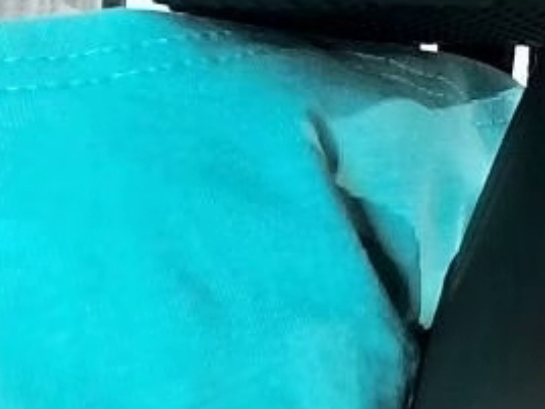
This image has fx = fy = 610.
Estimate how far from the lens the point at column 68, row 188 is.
8.5 centimeters
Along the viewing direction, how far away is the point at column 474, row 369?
6.7 centimeters
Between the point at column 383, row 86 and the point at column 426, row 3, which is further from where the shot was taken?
the point at column 383, row 86
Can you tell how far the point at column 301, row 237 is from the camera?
7.7 centimeters
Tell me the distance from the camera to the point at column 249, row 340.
7.7 centimeters
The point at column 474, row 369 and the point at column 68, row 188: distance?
5.3 centimeters
